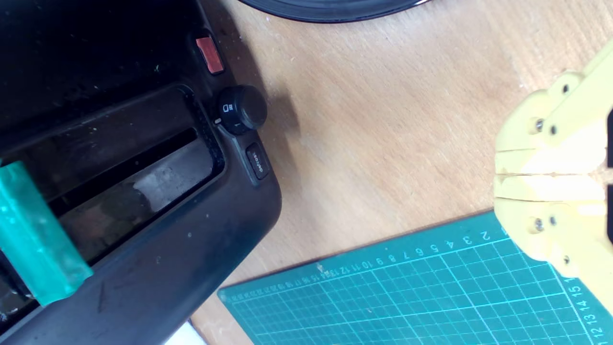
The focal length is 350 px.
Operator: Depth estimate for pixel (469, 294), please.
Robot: 31.6 centimetres
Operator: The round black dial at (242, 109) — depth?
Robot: 26.9 centimetres
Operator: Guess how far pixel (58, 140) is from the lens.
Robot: 18.2 centimetres
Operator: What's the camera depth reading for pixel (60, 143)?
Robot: 18.3 centimetres
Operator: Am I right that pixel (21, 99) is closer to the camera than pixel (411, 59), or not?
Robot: yes
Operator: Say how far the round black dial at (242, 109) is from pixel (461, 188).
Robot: 18.0 centimetres
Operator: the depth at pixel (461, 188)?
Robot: 27.9 centimetres
